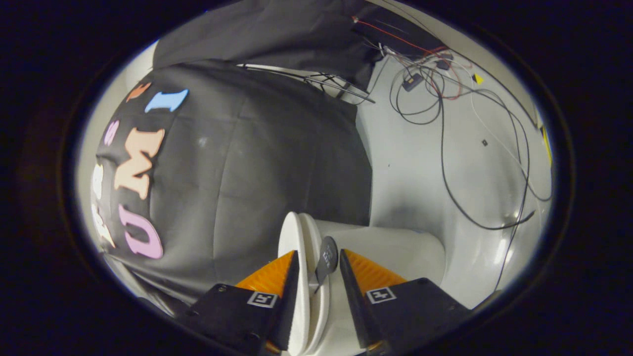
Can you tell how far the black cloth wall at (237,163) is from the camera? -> 19.2 inches
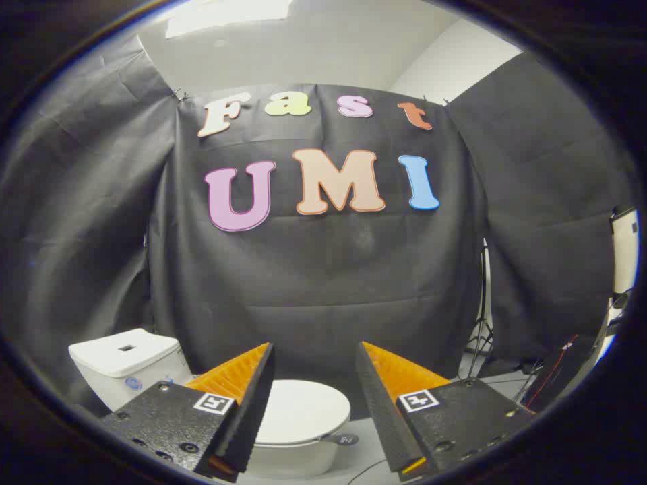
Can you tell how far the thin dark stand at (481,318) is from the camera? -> 30.3 inches
